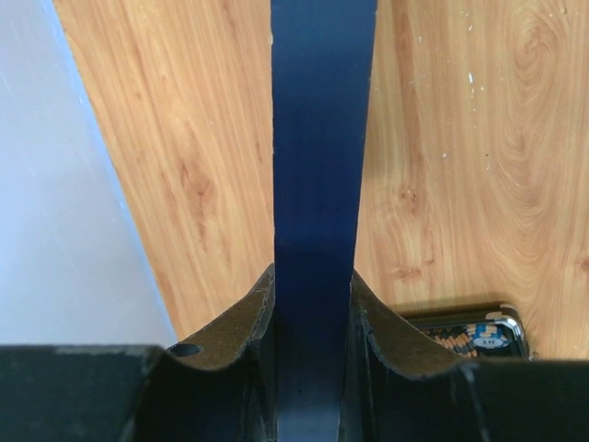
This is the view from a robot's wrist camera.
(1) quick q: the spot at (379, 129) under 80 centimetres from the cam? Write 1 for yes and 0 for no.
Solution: 1
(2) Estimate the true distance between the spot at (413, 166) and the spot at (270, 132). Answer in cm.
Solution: Approximately 16.2 centimetres
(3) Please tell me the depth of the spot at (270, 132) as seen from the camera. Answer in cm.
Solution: Approximately 44.5 centimetres
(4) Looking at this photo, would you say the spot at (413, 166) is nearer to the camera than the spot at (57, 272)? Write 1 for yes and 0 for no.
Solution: 1
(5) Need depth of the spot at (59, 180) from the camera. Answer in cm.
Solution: Approximately 54.1 centimetres
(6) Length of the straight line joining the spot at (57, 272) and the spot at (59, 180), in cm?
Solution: Approximately 12.2 centimetres
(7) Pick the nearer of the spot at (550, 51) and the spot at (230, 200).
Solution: The spot at (550, 51)
